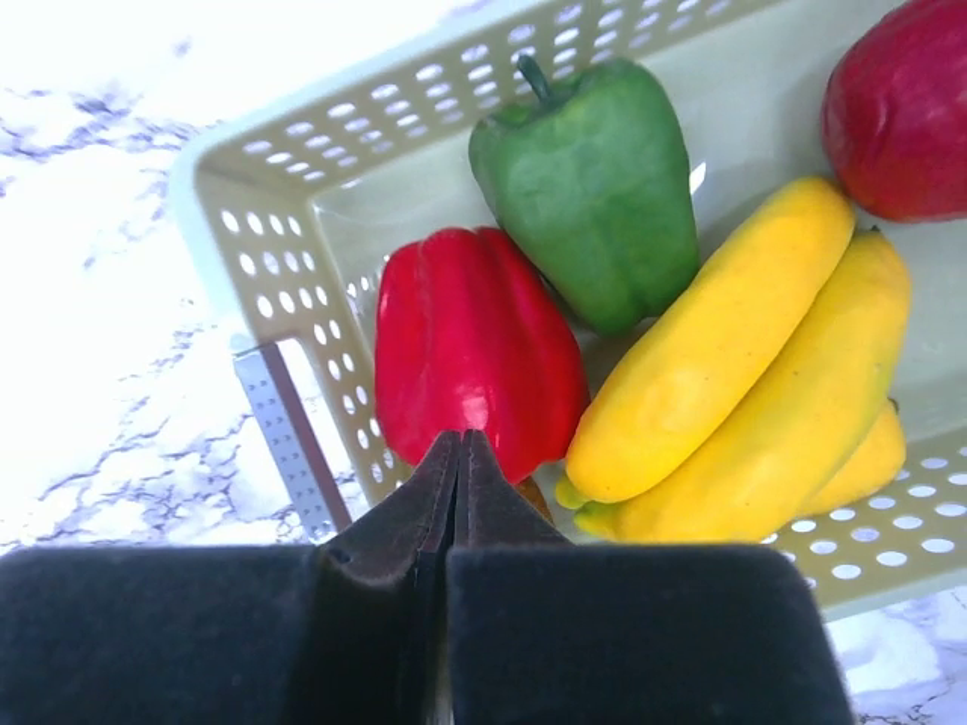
Input: How far does the red fruit seen at x=895, y=106 sit from the gripper fingertips (mm)?
Output: 162 mm
Input: Determine the left-right offset of the glossy red pepper seen at x=478, y=351 from the fingertips. Use mm.
Output: 3 mm to the right
